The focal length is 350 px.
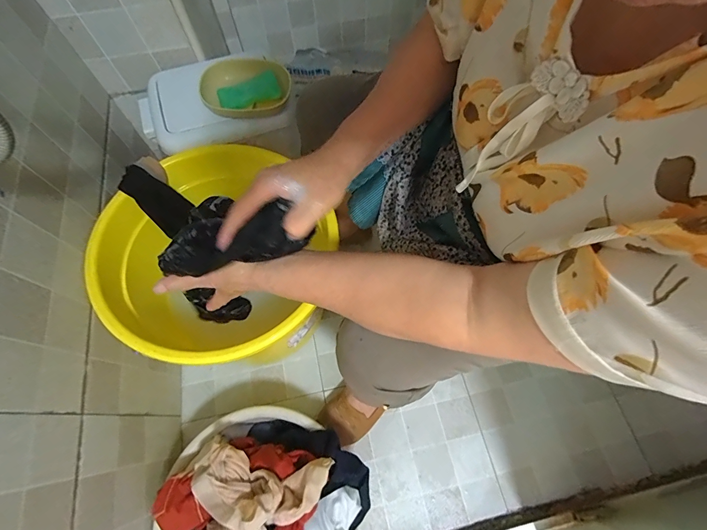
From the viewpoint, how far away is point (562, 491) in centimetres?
68.2

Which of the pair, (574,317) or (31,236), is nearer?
(574,317)

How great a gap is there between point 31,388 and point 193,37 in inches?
24.61

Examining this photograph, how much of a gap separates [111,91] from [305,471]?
0.790 meters

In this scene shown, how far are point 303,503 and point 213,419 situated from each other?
0.348m

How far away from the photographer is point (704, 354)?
0.146 metres

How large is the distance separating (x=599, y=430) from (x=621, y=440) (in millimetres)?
39

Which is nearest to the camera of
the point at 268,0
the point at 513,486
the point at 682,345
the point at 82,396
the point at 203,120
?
the point at 682,345

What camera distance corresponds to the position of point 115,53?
0.647m

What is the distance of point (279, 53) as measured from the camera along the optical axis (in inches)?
42.78

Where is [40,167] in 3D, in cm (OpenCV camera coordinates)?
(-43.4, -13.6, 48.3)

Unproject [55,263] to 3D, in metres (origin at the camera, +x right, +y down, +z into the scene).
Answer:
(-0.405, -0.002, 0.473)

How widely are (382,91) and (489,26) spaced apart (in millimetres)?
116

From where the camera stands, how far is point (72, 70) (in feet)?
1.957

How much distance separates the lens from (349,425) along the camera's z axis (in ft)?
2.258

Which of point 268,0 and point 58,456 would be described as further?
point 268,0

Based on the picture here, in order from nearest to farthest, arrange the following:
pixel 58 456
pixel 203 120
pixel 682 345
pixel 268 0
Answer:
pixel 682 345 → pixel 58 456 → pixel 203 120 → pixel 268 0

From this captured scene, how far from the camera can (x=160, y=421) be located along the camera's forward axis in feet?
2.131

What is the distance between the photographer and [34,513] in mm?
373

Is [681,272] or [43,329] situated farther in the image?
[43,329]

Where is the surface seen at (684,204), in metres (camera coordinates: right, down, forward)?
(0.156, -0.029, 0.164)

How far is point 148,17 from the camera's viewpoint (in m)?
0.617

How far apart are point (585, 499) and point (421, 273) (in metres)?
0.678
